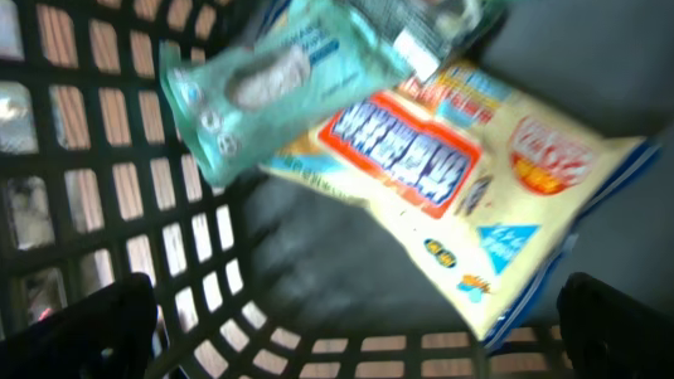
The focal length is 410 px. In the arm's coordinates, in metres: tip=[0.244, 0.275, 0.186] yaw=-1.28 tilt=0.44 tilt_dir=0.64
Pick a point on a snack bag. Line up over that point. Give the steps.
Snack bag: at (469, 165)
Spot straight below the gripper: (387, 207)
Error right in the picture: about 0.041 m
Error up in the picture: about 0.022 m
Picture right, in the arm's axes = (cos(yaw), sin(yaw)) = (cos(-1.28), sin(-1.28)) = (0.287, -0.958)
Picture up, in the arm's axes = (-sin(yaw), cos(yaw)) = (0.958, 0.287)
Move = error right * picture right + error up * picture up = 0.041 * (0.287, -0.958) + 0.022 * (0.958, 0.287) = (0.033, -0.033) m
Target = tip + move = (0.244, 0.275) + (0.033, -0.033) = (0.277, 0.242) m
Distance to move = sqrt(0.033^2 + (-0.033)^2) = 0.047 m
Lined up before moving (within 0.02 m)? 0.047 >= 0.02, so no
